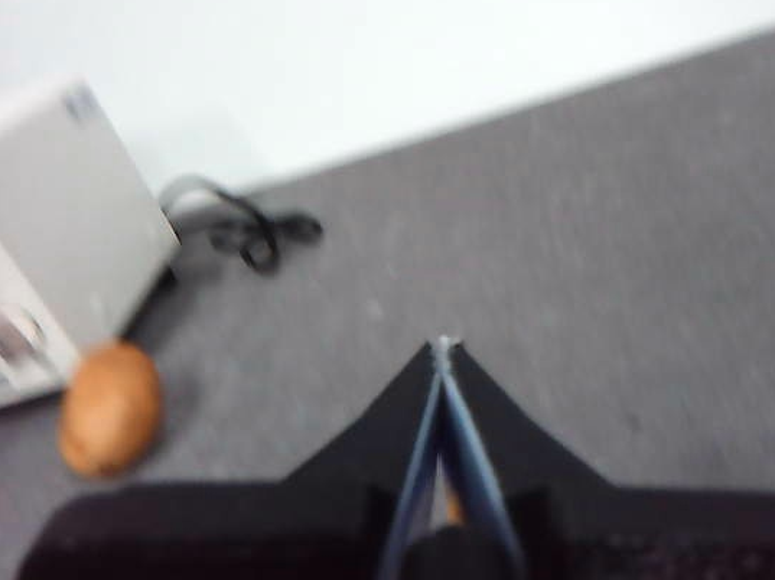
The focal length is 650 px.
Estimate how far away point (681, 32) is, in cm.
73.8
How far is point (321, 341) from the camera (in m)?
0.479
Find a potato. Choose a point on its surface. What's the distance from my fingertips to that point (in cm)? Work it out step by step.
Where the fingertips would meet: at (446, 357), depth ≈ 13.4 cm
Potato: at (110, 409), depth ≈ 40.1 cm
Ahead = object depth - fingertip depth = 40.1 - 13.4 = 26.7 cm
Right of the fingertips ≈ -20.6 cm
Down from the fingertips ≈ 8.3 cm
Total distance = √(ahead² + right² + down²) = √(26.7² + (-20.6)² + 8.3²) = 34.7 cm
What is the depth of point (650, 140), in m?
0.604
